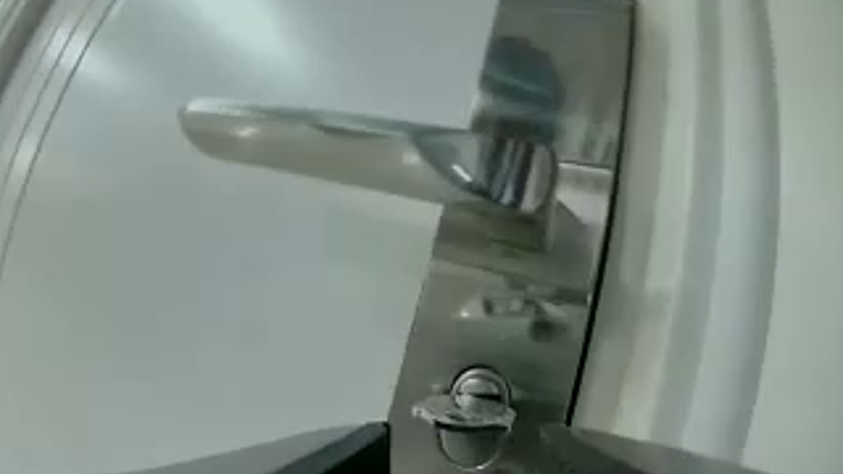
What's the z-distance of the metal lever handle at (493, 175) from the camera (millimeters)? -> 99
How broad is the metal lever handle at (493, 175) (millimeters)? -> 19
